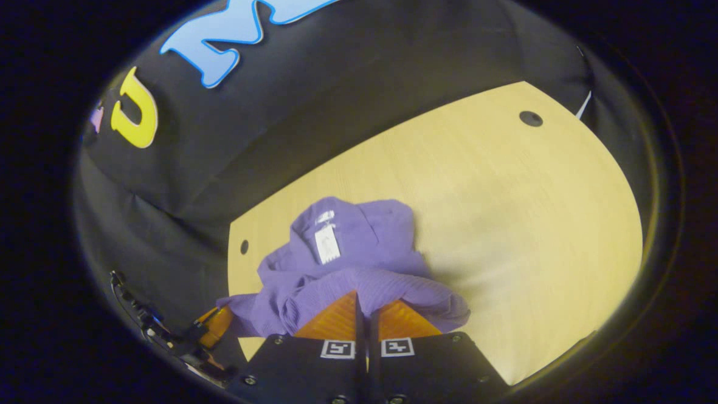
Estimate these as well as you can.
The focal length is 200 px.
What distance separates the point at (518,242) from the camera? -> 21.9 centimetres
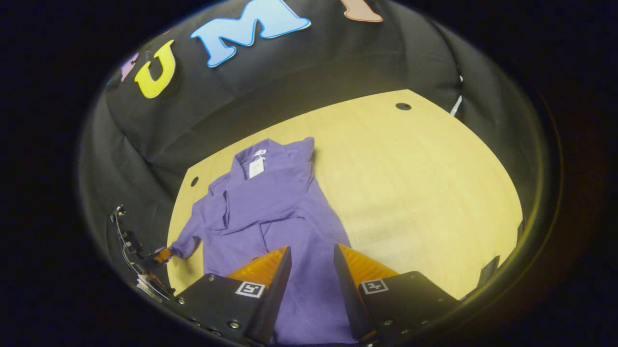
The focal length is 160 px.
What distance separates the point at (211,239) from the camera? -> 31.0 centimetres
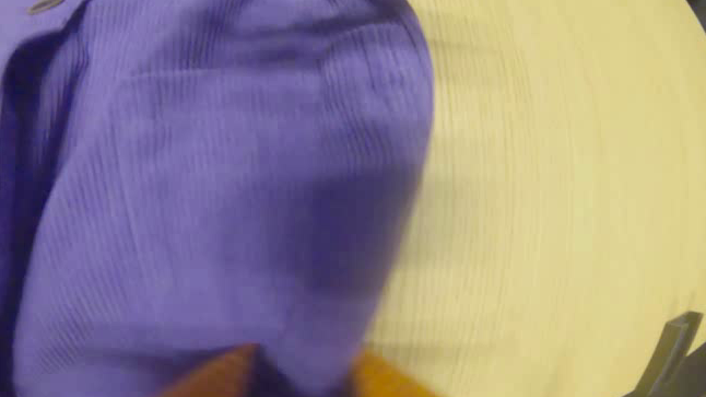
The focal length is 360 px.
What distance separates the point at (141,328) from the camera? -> 10.5 centimetres
